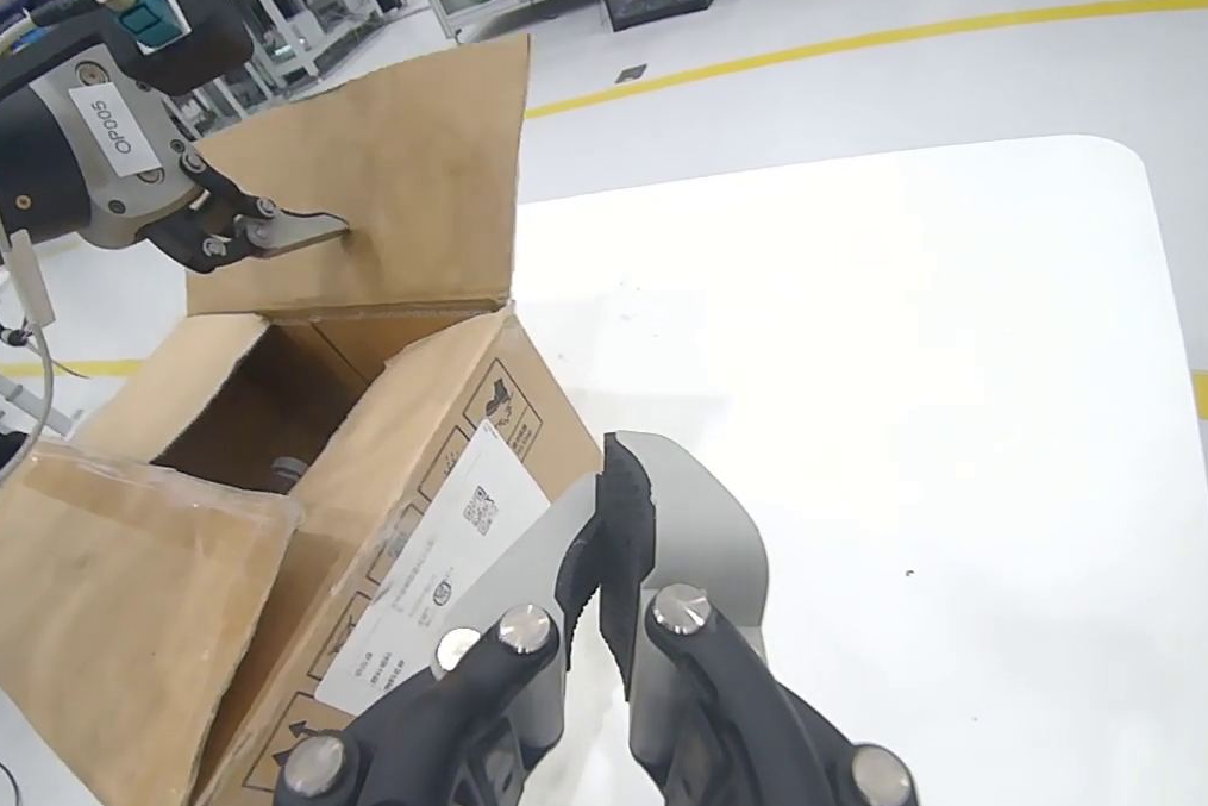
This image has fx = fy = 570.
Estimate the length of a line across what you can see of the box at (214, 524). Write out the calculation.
True size ≈ 31.1 cm
Opposite edges: (38, 731), (514, 173)
Apparent size = √((514 − 38)² + (731 − 173)²) = 733 px
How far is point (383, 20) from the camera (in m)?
4.382
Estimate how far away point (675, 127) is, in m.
1.870
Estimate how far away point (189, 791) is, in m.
0.186
